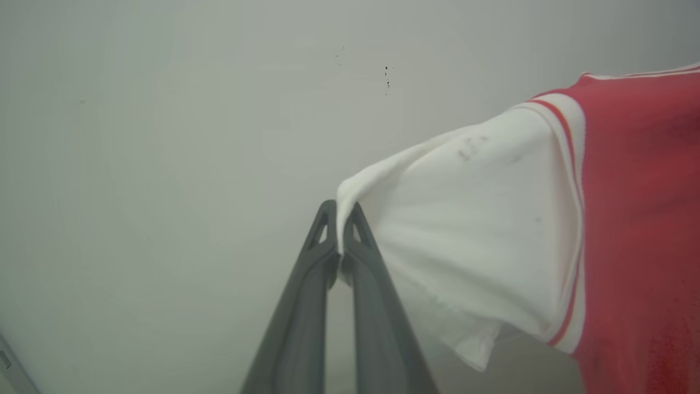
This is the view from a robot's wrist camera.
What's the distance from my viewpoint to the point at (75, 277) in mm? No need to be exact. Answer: 470
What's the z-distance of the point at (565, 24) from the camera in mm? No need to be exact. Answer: 503
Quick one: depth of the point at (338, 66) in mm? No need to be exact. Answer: 468
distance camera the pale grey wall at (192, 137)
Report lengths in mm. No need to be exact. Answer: 454
